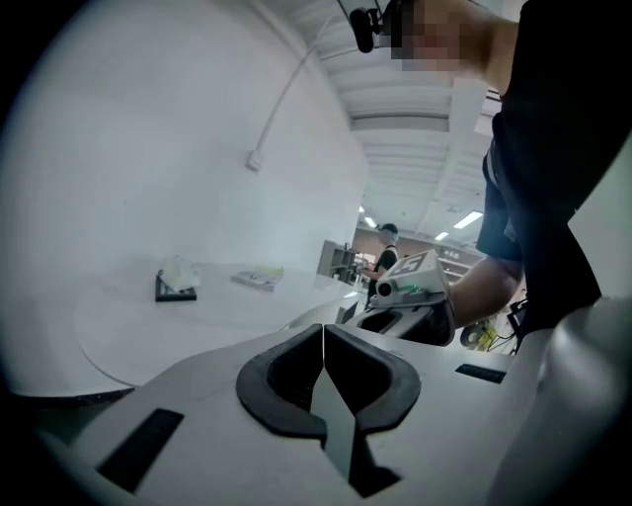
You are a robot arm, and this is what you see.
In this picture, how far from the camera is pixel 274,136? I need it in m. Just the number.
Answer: 0.9
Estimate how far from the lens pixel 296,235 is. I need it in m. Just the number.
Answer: 1.3
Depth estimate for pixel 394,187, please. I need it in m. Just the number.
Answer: 3.0
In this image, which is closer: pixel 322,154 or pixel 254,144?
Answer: pixel 254,144
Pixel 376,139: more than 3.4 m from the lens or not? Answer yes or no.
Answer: no
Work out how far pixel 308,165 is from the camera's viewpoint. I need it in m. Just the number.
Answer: 1.2
